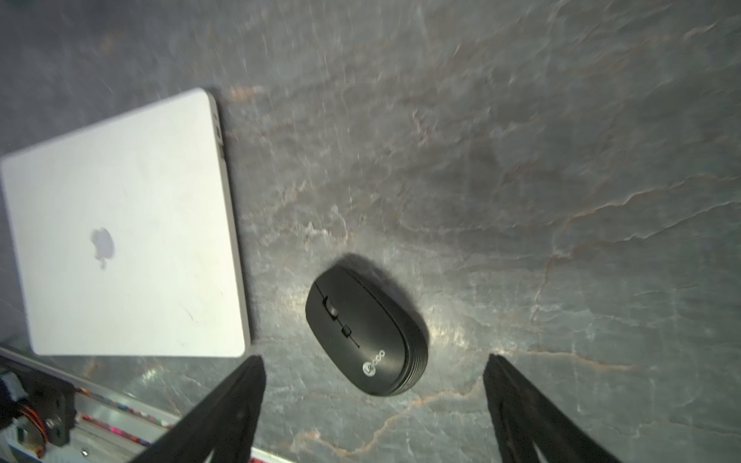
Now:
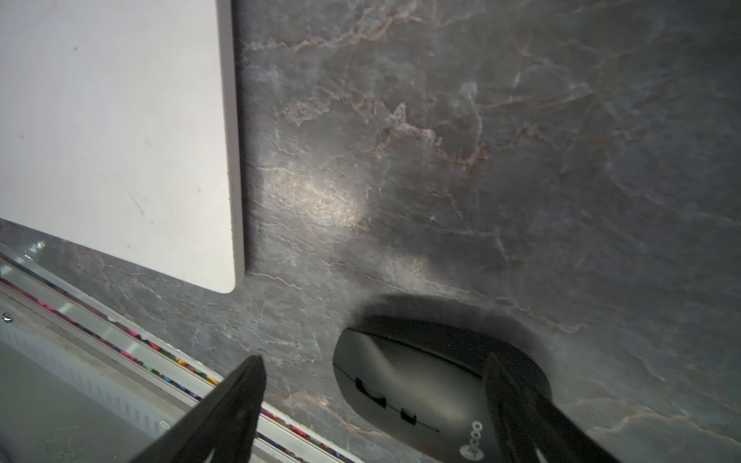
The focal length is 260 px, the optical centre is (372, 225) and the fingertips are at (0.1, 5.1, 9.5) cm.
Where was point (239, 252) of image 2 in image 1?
[245, 325]
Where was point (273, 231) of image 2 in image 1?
[263, 307]
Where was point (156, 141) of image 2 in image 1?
[199, 274]
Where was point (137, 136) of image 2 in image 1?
[189, 274]
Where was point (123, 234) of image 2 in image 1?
[180, 337]
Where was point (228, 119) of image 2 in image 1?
[233, 250]
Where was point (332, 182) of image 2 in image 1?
[288, 269]
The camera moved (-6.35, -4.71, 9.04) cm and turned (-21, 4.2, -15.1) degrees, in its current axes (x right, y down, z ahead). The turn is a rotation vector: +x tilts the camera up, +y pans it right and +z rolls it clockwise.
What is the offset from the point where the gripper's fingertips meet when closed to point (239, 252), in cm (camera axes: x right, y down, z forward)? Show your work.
Match in image 1: (245, 325)
Lens distortion: small, but non-square pixels can throw off triangulation
Depth by eye ≈ 13.0 cm
Right of the camera = (x − centre x) × depth / focal length = (239 − 372) × 13.0 / 260 = -6.7 cm
Down from the camera = (y − centre y) × depth / focal length = (252 − 225) × 13.0 / 260 = 1.4 cm
Offset = (right, down, depth) − fingertips = (-6.7, 1.4, 13.0) − (0.1, 5.1, 9.5) = (-6.8, -3.7, 3.5) cm
Between the fingers? no
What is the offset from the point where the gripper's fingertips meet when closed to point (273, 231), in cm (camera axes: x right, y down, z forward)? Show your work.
Match in image 1: (263, 307)
Lens distortion: small, but non-square pixels can throw off triangulation
Depth by eye ≈ 13.2 cm
Right of the camera = (x − centre x) × depth / focal length = (273 − 372) × 13.2 / 260 = -5.0 cm
Down from the camera = (y − centre y) × depth / focal length = (231 − 225) × 13.2 / 260 = 0.3 cm
Offset = (right, down, depth) − fingertips = (-5.0, 0.3, 13.2) − (0.1, 5.1, 9.5) = (-5.1, -4.8, 3.7) cm
Between the fingers? no
